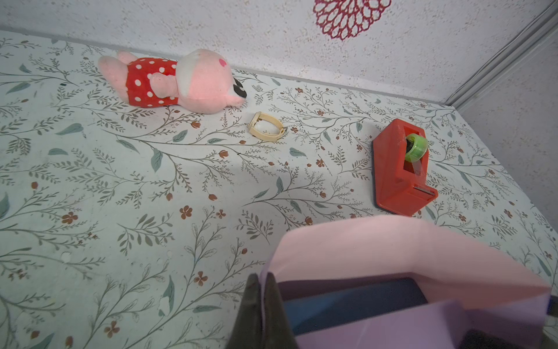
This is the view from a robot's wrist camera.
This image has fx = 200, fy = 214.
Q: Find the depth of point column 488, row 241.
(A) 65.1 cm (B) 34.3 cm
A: B
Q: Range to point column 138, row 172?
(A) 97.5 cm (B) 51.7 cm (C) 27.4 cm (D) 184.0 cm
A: C
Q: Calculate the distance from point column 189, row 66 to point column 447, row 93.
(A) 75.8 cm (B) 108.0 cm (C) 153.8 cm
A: A
